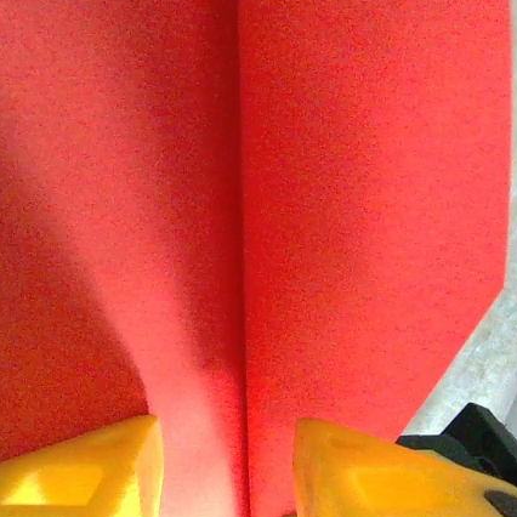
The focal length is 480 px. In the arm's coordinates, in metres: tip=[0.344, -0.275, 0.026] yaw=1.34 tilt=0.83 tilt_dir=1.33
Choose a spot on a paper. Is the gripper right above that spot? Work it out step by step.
Paper: at (208, 188)
Going straight down, the gripper lands at: (191, 414)
Offset right in the picture ≈ 0.006 m
Offset up in the picture ≈ 0.048 m
Picture right, in the arm's axes = (cos(yaw), sin(yaw)) = (cos(1.34), sin(1.34)) = (0.229, 0.973)
Picture up, in the arm's axes = (-sin(yaw), cos(yaw)) = (-0.973, 0.229)
Move = offset right · picture right + offset up · picture up = 0.006 · (0.229, 0.973) + 0.048 · (-0.973, 0.229) = (-0.045, 0.017) m
New position = tip + move = (0.344, -0.275) + (-0.045, 0.017) = (0.299, -0.258) m
Length of the move = √((-0.045)² + 0.017²) = 0.048 m
Lined up (within 0.02 m)? 0.048 ≥ 0.02, so no
